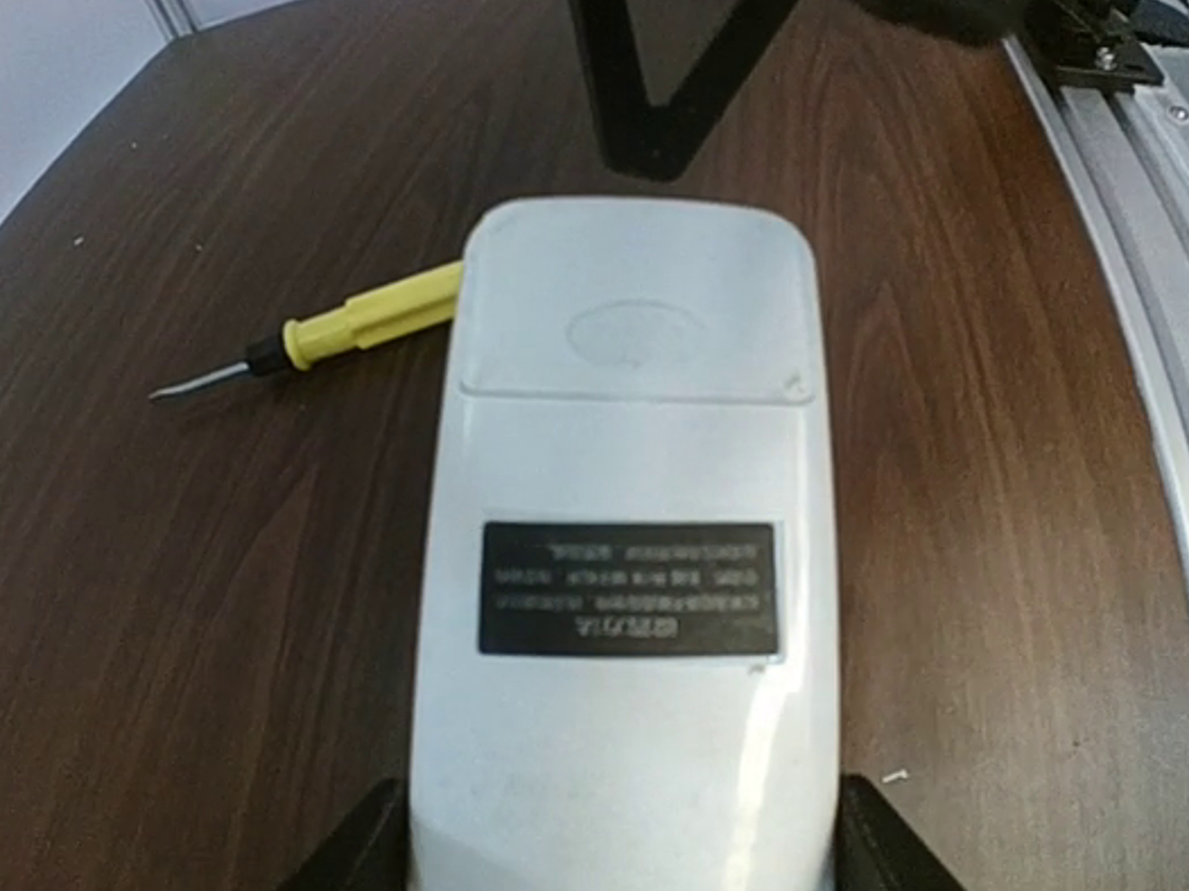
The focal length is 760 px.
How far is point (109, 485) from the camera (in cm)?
26.0
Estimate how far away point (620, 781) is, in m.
0.082
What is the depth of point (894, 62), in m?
0.331
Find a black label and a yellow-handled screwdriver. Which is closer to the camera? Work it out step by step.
Black label: at (568, 589), depth ≈ 9.0 cm
Yellow-handled screwdriver: at (417, 301), depth ≈ 26.1 cm
Depths: 9.0 < 26.1
Closer: black label
